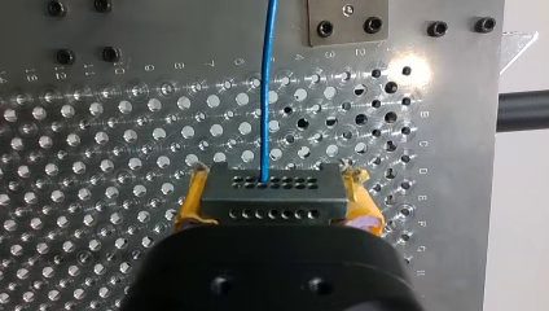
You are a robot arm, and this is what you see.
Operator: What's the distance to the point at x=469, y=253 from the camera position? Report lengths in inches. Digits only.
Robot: 12
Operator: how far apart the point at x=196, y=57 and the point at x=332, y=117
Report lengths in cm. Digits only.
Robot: 10
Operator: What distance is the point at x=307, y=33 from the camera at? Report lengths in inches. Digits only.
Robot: 10
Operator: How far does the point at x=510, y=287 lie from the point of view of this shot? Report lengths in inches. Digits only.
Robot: 14
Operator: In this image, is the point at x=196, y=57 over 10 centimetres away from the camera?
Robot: Yes
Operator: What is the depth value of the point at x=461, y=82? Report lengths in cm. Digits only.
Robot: 26
